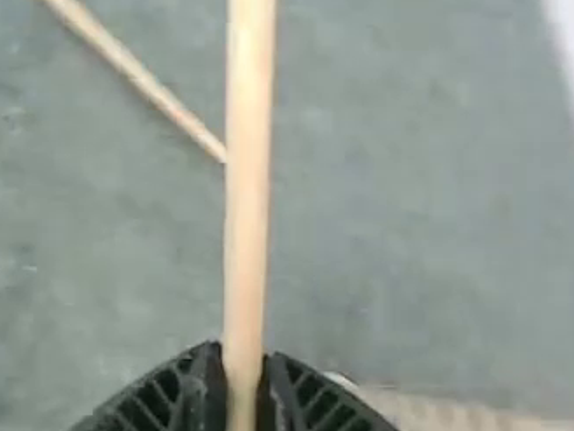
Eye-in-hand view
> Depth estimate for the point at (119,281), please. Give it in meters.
0.324 meters
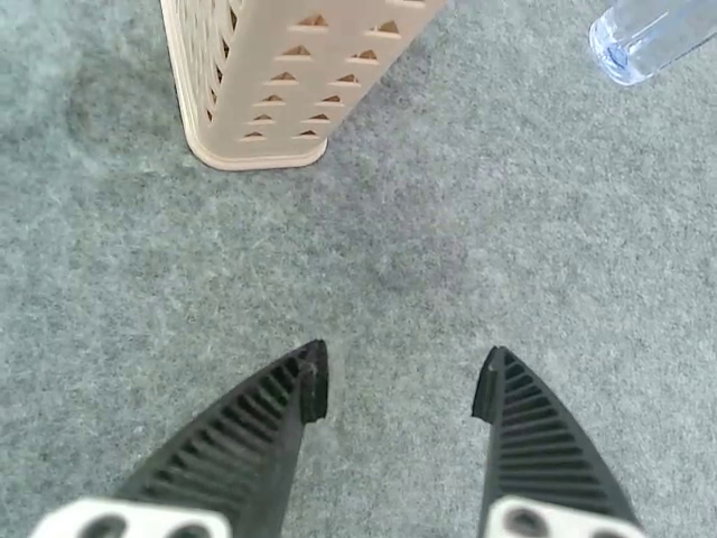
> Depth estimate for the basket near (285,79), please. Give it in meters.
0.188 meters
